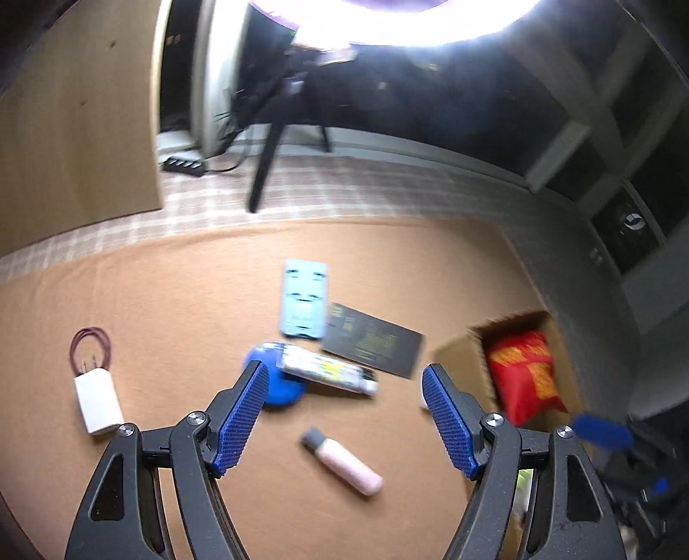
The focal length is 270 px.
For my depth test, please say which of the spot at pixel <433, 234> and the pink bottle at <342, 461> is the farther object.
The spot at pixel <433, 234>

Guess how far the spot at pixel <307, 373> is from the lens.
About 20.8 cm

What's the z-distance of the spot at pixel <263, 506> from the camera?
About 15.9 cm

